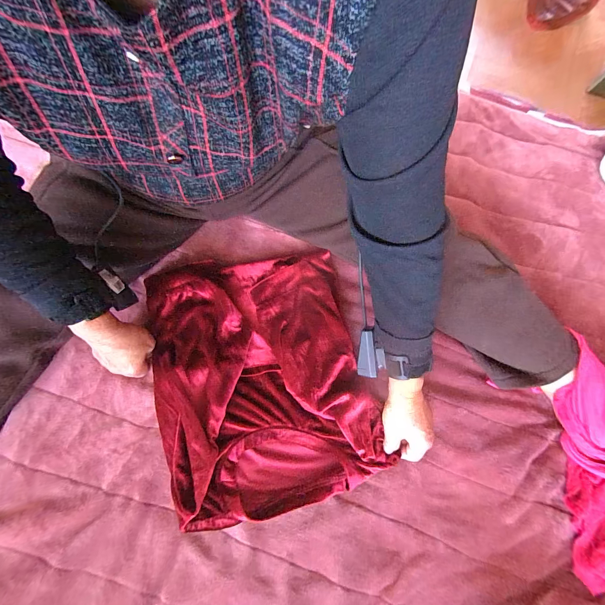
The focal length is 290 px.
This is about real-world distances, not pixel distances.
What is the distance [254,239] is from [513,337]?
0.454 meters

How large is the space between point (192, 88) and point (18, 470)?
0.582 metres

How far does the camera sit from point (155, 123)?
25.9cm

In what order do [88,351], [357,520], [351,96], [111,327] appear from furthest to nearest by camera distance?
[88,351], [357,520], [111,327], [351,96]

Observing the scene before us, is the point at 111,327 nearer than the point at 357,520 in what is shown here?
Yes

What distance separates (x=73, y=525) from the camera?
0.415 metres

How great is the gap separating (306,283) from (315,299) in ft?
0.105

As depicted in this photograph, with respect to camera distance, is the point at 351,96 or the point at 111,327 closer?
the point at 351,96

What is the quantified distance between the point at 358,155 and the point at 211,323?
34.3 centimetres

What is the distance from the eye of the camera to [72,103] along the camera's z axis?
22.4 cm

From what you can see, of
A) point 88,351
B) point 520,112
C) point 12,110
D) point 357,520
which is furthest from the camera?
point 520,112

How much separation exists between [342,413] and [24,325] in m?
0.468

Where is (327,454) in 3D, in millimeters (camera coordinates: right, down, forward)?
(37, 230, 441)

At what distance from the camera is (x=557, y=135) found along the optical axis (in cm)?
62.6

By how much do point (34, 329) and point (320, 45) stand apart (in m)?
0.504

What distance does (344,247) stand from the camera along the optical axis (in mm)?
477

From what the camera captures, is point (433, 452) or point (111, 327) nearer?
point (111, 327)

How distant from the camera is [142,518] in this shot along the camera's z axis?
1.398 feet

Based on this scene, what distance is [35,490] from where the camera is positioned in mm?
434

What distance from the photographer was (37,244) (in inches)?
12.56

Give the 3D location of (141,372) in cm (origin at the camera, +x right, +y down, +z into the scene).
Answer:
(-25.4, 11.1, 46.0)

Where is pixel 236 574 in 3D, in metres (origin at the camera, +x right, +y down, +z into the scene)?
(-0.091, 0.377, 0.406)

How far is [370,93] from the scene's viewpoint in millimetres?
192
